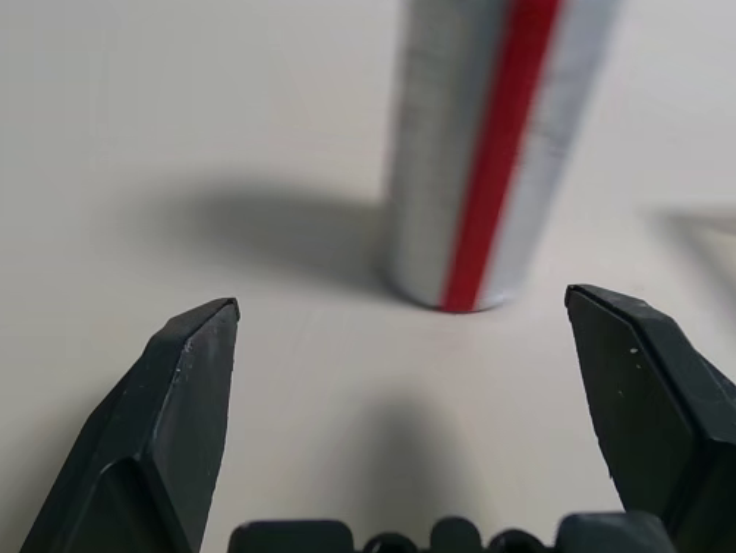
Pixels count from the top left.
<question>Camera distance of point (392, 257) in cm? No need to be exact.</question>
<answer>~19 cm</answer>
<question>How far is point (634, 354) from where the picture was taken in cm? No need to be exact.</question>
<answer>~10 cm</answer>
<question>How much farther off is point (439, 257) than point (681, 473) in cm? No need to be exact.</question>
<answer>~9 cm</answer>
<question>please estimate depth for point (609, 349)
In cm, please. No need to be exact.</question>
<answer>~11 cm</answer>
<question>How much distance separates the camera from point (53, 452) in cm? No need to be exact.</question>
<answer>~14 cm</answer>
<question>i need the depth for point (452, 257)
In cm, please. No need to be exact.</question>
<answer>~17 cm</answer>
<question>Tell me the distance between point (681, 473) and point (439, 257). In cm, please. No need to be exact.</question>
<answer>~10 cm</answer>
